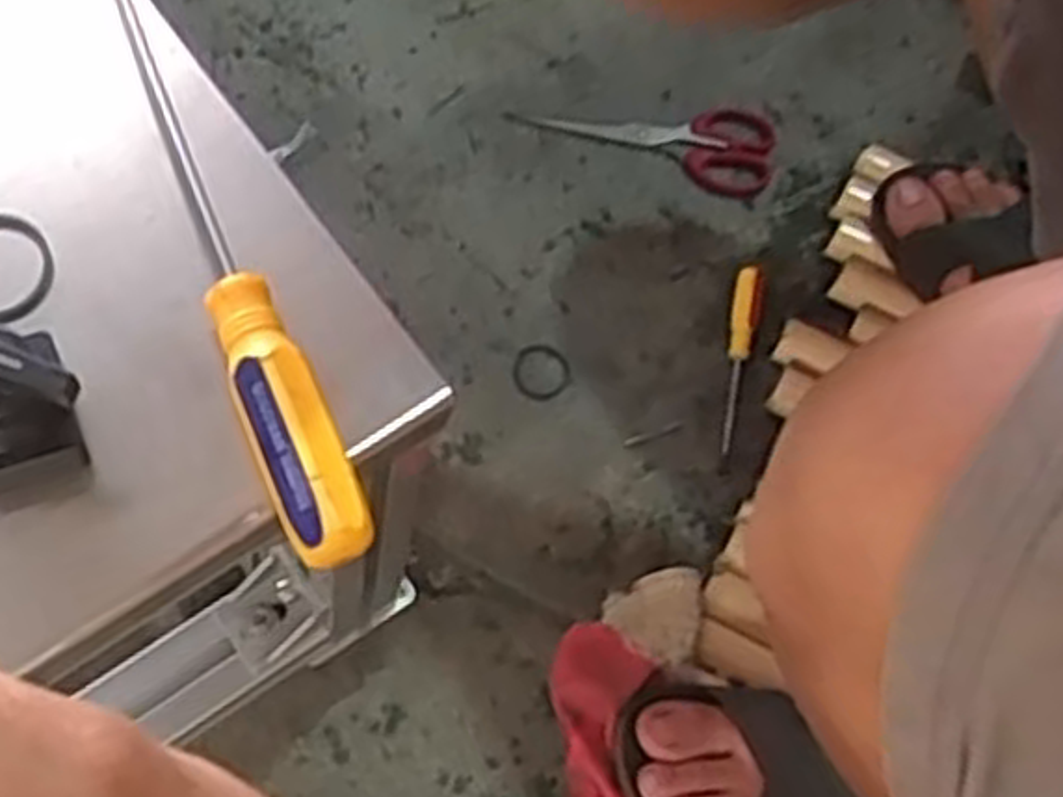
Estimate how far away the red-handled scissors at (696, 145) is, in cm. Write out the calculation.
Opposite edges: (511, 120), (769, 122)
Physical span parallel to the image plane ≈ 16.6 cm
Apparent span = sqrt((769 - 511)^2 + (122 - 120)^2) = 258 px
Focal length ≈ 1250 px
Depth = focal length * physical span / apparent span = 1250 * 16.6 / 258 = 80.4 cm
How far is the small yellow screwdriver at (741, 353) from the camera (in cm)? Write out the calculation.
Opposite edges: (751, 264), (722, 466)
Physical span parallel to the image plane ≈ 12.2 cm
Apparent span = sqrt((751 - 722)^2 + (466 - 264)^2) = 204 px
Depth = focal length * physical span / apparent span = 1250 * 12.2 / 204 = 74.8 cm
